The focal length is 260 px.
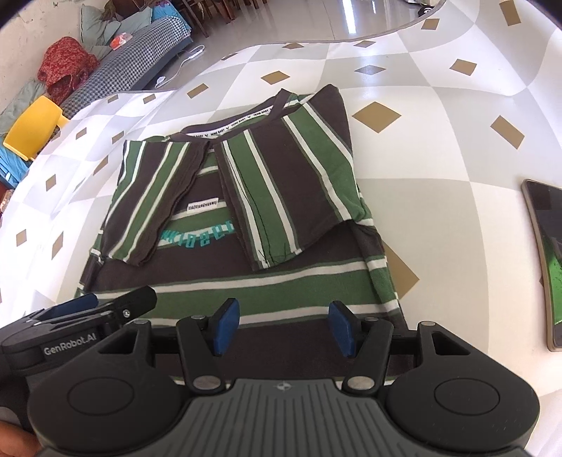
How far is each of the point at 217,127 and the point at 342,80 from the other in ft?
0.711

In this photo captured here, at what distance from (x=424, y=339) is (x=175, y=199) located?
0.271 metres

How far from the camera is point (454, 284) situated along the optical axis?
0.160 meters

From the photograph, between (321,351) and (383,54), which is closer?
(321,351)

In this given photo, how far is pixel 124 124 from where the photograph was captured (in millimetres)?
635

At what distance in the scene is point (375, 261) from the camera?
17.4 cm

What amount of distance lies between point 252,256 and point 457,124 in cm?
26.3

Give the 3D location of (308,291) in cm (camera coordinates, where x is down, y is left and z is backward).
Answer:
(3.4, -1.9, -18.7)

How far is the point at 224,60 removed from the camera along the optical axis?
531 millimetres

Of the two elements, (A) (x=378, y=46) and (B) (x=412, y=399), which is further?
(A) (x=378, y=46)

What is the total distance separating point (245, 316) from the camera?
0.633 ft

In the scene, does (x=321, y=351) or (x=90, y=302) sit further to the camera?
(x=90, y=302)

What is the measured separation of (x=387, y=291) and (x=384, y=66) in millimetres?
408

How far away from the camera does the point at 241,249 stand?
0.224 m

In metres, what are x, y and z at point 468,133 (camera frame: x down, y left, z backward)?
(-0.122, -0.204, -0.215)

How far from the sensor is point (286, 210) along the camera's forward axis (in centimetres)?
22.6

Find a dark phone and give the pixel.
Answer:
(544, 260)

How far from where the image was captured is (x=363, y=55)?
411 mm
